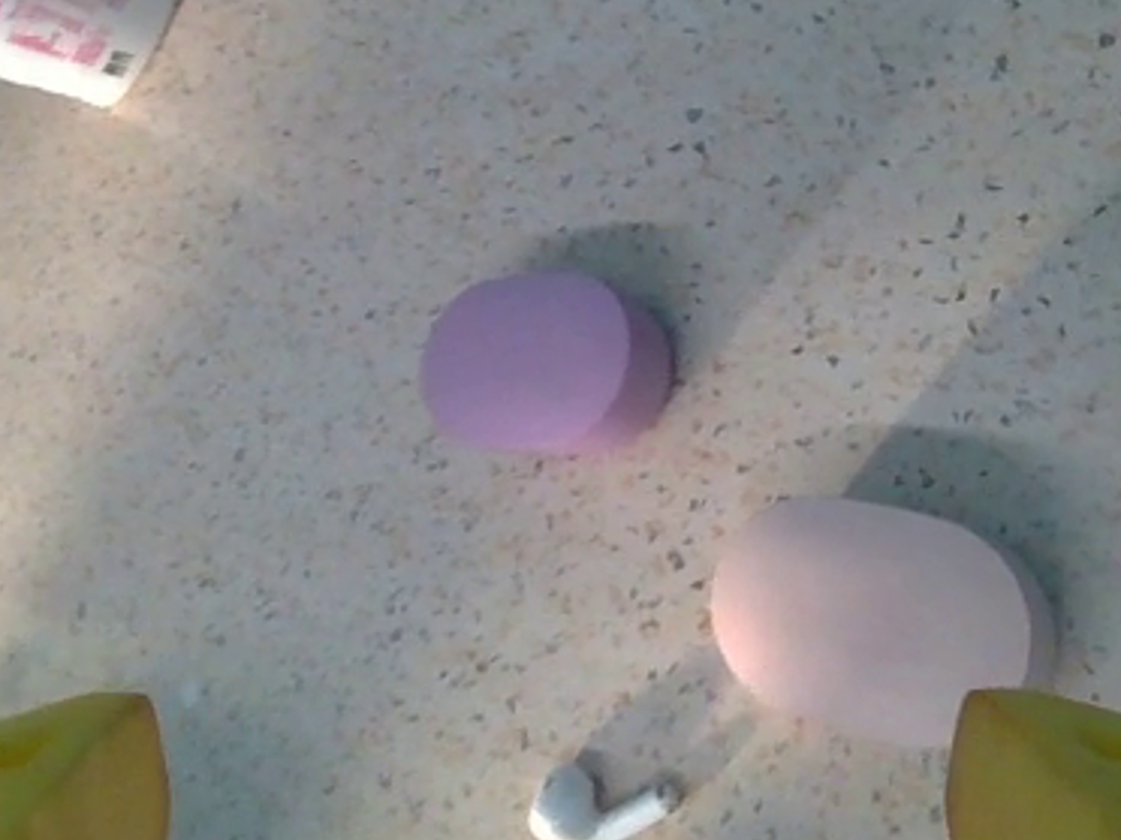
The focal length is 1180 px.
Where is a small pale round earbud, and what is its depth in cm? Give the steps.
Location: (571, 823)
Edge pixels: (537, 800), (655, 824)
Size in pixels = sqrt((655 - 537)^2 + (824 - 800)^2) = 120 px
Real size ≈ 2.6 cm
Distance from the camera = focal length * real size / size in pixels = 1180 * 2.6 / 120 = 25.6 cm
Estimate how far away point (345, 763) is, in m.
0.302
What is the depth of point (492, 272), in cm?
31.2
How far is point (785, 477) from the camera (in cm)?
24.9
